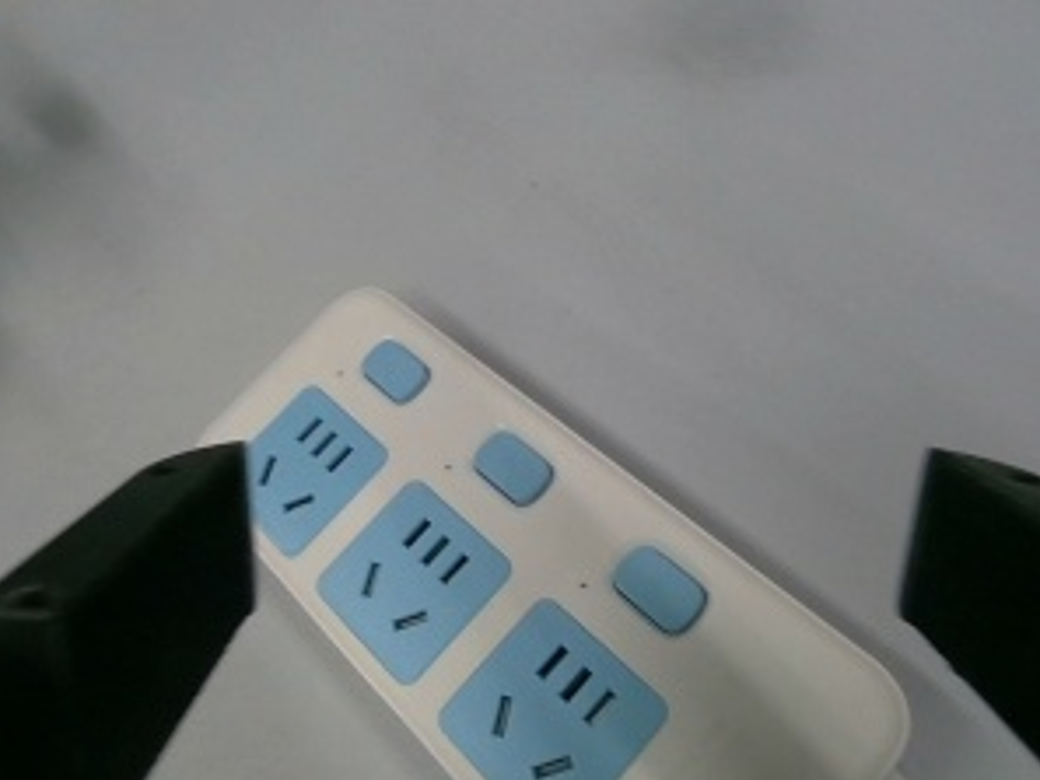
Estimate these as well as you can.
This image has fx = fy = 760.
Need the blue button at x=656, y=585's length. Round it. Answer in a sentence. Answer: I make the blue button at x=656, y=585 about 2 cm.
what is distance of the blue button at x=656, y=585 to the camera
Round it. Tell me briefly. Answer: 15 cm from the camera.
Estimate the blue button at x=656, y=585's real width, not how big it looks in the image. Round it. Tell me briefly. Answer: Best guess: 1 cm.
